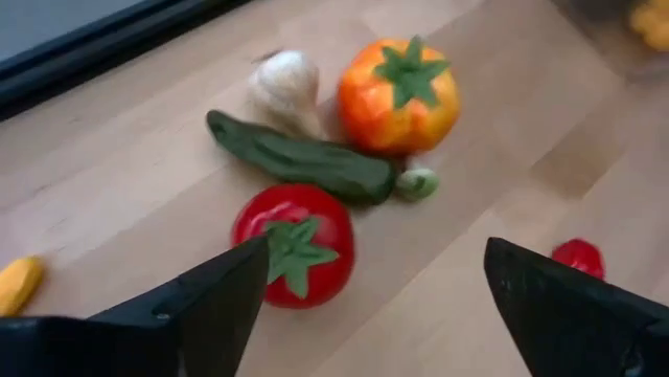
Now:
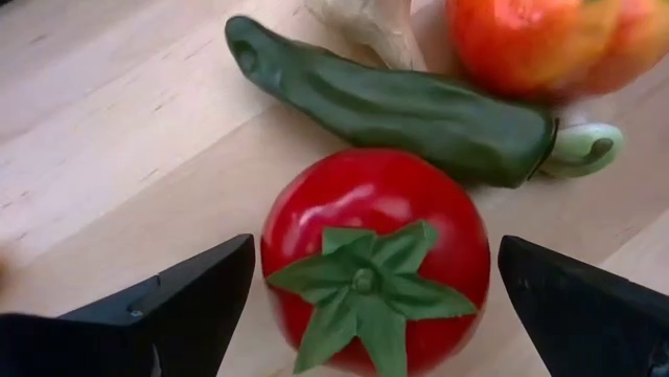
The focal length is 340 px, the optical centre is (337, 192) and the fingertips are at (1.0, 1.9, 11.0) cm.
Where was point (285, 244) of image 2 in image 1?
[245, 234]
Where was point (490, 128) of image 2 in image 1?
[359, 171]
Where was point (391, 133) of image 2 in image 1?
[306, 176]
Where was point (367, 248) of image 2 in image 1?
[286, 230]
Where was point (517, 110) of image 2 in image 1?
[376, 161]
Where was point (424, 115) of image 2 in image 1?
[322, 165]
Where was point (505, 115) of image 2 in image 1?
[368, 164]
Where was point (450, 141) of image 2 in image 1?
[337, 179]
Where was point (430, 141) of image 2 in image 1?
[327, 180]
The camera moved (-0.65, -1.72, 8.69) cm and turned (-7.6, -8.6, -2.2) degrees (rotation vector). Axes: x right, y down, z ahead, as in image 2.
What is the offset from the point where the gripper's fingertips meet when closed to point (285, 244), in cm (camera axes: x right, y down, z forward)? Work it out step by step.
Same point in image 1: (245, 234)
Lens distortion: small
With the camera's turn undone = (245, 234) rotated by (7.6, 8.6, 2.2) degrees = (298, 186)
Parallax in y = 186 - 244 = -58 px
Pixels from centre = 186 - 192 = -6 px
Depth = (focal length * move down - pixels from centre * move ahead) / parallax = (340 * (-1.72) - (-6) * 8.69) / (-58) = (-584.8 - (-52.14)) / (-58) = -532.66 / (-58) = 9.2 cm
Right of the camera = (x - centre x) * depth / focal length = (285 - 337) * 9.2 / 340 = -1.4 cm
Down from the camera = (y - centre y) * depth / focal length = (244 - 192) * 9.2 / 340 = 1.4 cm
From the fingertips = (right, down, depth) - fingertips = (-1.4, 1.4, 9.2) - (1.0, 1.9, 11.0) = (-2.4, -0.5, -1.8) cm
Between the fingers? maybe
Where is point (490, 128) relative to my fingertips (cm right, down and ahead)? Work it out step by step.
Same point in image 1: (359, 171)
Lens distortion: small
With the camera's turn undone = (359, 171) rotated by (7.6, 8.6, 2.2) degrees = (414, 126)
Parallax in x = 414 - 490 = -76 px
Pixels from centre = 414 - 337 = 77 px
Depth = (focal length * move right - pixels from centre * move ahead) / parallax = (340 * (-0.65) - 77 * 8.69) / (-76) = (-221 - 669.13) / (-76) = -890.13 / (-76) = 11.7 cm
Right of the camera = (x - centre x) * depth / focal length = (490 - 337) * 11.7 / 340 = 5.3 cm
Down from the camera = (y - centre y) * depth / focal length = (128 - 192) * 11.7 / 340 = -2.2 cm
From the fingertips = (right, down, depth) - fingertips = (5.3, -2.2, 11.7) - (1.0, 1.9, 11.0) = (4.3, -4.1, 0.7) cm
Between the fingers? no
